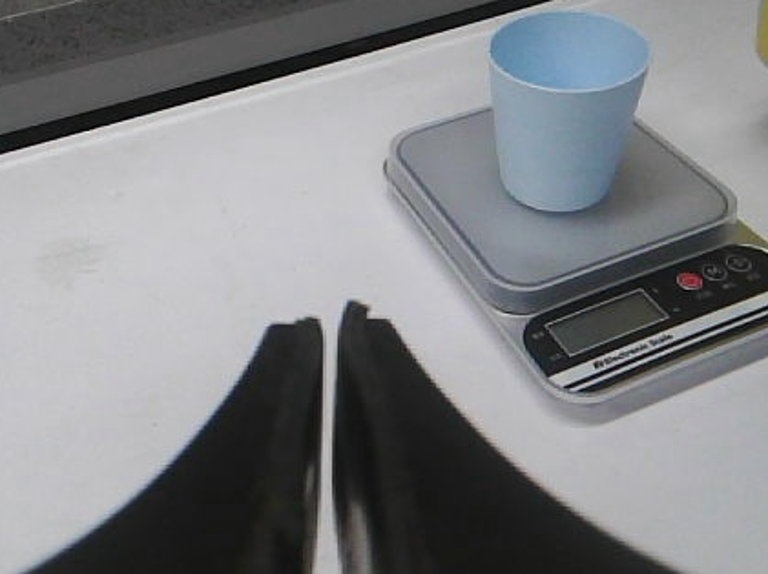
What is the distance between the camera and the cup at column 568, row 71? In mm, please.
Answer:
463 mm
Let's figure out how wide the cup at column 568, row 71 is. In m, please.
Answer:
0.06 m
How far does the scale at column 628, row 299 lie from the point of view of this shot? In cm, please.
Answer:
43 cm
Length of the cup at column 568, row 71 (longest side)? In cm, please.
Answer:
10 cm
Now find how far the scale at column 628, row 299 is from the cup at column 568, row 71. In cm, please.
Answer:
12 cm
